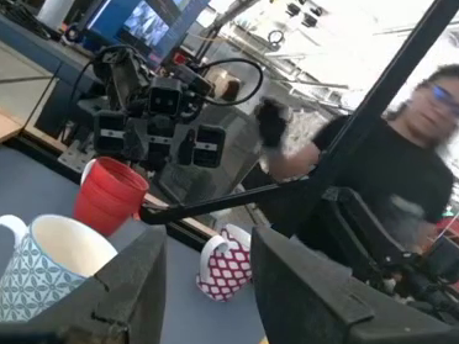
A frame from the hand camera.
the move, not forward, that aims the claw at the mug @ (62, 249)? 10.7 centimetres left, 12.5 centimetres down
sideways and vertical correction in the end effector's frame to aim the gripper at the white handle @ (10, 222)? 14.4 centimetres left, 9.5 centimetres down
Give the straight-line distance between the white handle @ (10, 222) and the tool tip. 26.1 centimetres
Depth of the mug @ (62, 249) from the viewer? 34.6 centimetres
